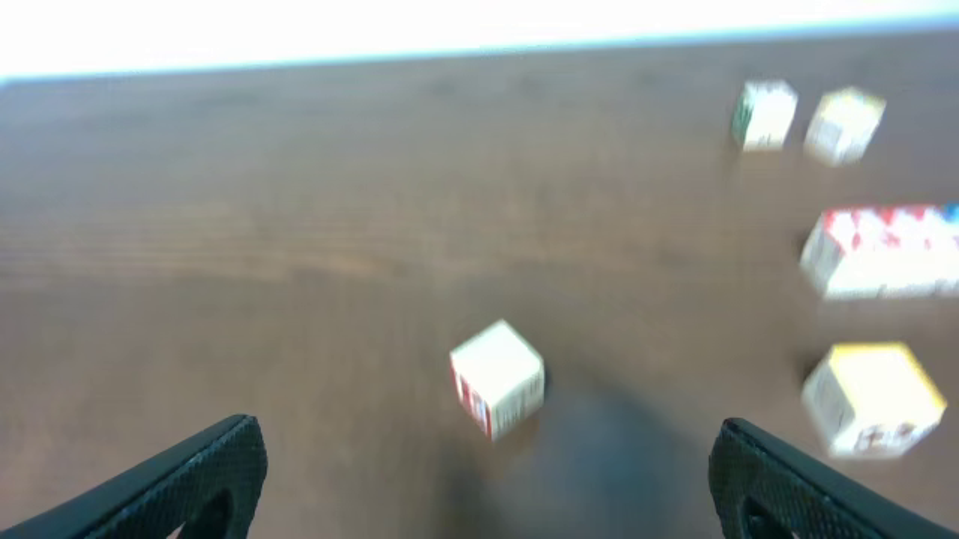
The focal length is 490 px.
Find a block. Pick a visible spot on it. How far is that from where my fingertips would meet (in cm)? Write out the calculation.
Where the fingertips would meet: at (478, 442), depth ~ 9.5 cm
Block: at (495, 361), depth ~ 21.2 cm
Ahead = object depth - fingertip depth = 21.2 - 9.5 = 11.7 cm
Right of the fingertips ~ 0.6 cm
Down from the fingertips ~ 0.6 cm
Straight-line distance = sqrt(ahead**2 + right**2 + down**2) = sqrt(11.7**2 + 0.6**2 + 0.6**2) = 11.7 cm
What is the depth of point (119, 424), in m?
0.238
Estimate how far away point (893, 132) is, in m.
0.364
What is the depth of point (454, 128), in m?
0.422
